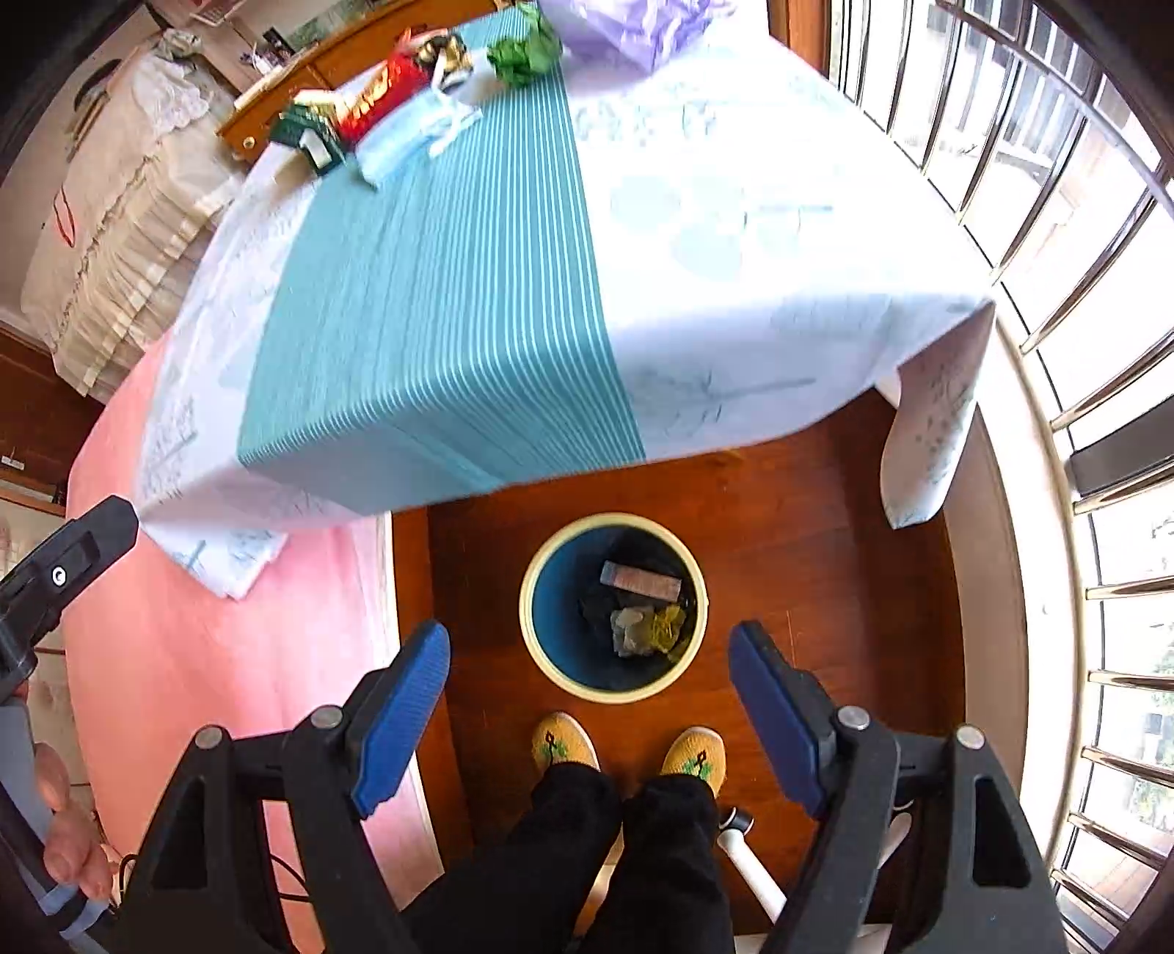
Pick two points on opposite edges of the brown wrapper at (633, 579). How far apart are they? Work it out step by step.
Actual size ≈ 13.4 cm
Edges: (602, 572), (679, 591)
Size in pixels = √((679 − 602)² + (591 − 572)²) = 79 px
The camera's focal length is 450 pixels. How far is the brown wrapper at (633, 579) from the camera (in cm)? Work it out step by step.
Distance = focal length × actual size ÷ size in pixels = 450 × 13.4 ÷ 79 = 76.3 cm
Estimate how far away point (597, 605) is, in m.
0.766
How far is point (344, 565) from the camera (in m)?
0.489
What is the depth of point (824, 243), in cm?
14.8
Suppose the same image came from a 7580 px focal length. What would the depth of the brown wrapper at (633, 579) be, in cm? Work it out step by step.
Distance = focal length × actual size ÷ size in pixels = 7580 × 13.4 ÷ 79 = 1285.7 cm
